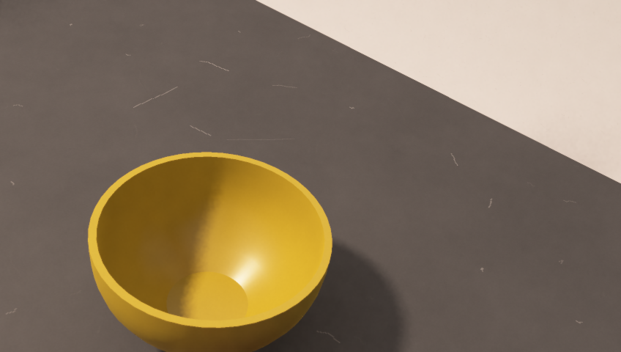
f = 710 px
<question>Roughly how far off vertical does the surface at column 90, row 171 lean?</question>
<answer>~90°</answer>
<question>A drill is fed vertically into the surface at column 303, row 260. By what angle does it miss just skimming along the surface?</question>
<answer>~24°</answer>
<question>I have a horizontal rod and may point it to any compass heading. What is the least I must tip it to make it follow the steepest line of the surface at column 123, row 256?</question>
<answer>~54°</answer>
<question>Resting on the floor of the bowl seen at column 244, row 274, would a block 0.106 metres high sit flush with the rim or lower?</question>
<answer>No</answer>
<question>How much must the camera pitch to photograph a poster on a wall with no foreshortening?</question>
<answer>~40°</answer>
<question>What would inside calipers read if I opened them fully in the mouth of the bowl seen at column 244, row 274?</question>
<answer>~0.096 metres</answer>
